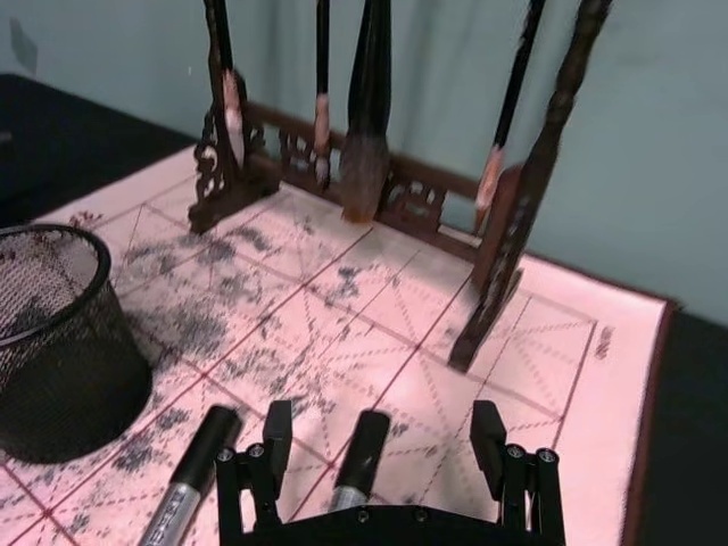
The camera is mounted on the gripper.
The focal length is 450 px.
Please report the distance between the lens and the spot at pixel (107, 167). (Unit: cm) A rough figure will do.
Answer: 47 cm.
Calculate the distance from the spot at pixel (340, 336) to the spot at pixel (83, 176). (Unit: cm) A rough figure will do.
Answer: 33 cm.
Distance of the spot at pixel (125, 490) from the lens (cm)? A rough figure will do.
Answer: 23 cm.
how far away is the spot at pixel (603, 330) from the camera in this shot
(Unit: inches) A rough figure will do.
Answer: 13 in.
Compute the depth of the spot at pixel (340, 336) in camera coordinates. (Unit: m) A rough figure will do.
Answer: 0.31 m.
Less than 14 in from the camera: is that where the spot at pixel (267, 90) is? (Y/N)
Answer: N.
